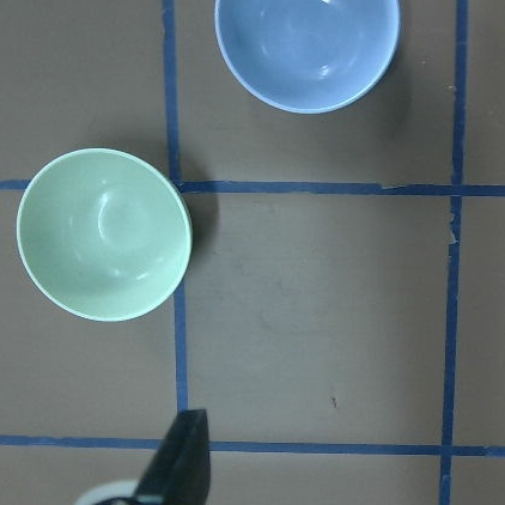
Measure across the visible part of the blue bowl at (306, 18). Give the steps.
Physical size ≈ 13.4 cm
Edge pixels: (214, 22), (400, 22)
Size in pixels = 400 - 214 = 186 px
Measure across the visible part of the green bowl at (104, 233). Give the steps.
Physical size ≈ 13.4 cm
Edge pixels: (104, 148), (104, 321)
Size in pixels = 321 - 148 = 173 px
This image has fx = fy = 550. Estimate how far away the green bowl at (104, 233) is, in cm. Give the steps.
Distance = focal length * physical size / size in pixels = 550 * 13.4 / 173 = 42.6 cm
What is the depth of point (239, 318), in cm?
49.0
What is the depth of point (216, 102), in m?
0.464
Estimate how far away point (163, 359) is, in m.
0.497
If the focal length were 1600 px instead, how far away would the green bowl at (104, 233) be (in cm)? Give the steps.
Distance = focal length * physical size / size in pixels = 1600 * 13.4 / 173 = 123.9 cm
